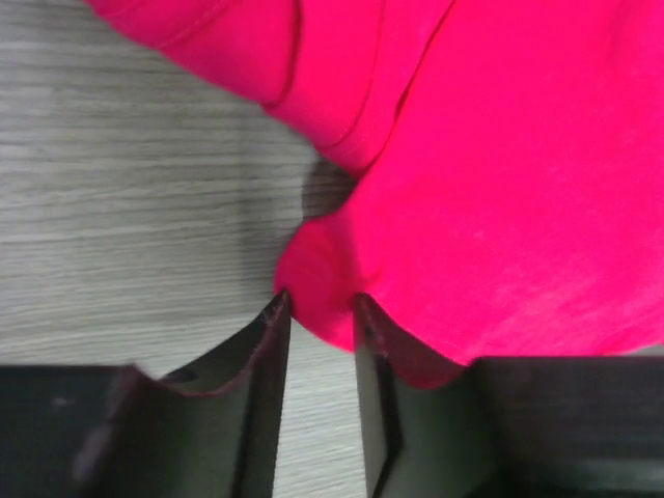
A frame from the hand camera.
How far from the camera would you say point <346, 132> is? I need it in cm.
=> 11.9 centimetres
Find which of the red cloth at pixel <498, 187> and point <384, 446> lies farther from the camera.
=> the red cloth at pixel <498, 187>
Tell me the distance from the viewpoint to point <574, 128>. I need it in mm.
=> 146 millimetres
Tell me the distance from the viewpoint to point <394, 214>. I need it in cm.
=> 14.3 centimetres
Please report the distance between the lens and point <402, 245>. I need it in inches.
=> 5.9 inches
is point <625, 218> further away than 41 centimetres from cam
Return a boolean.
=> false
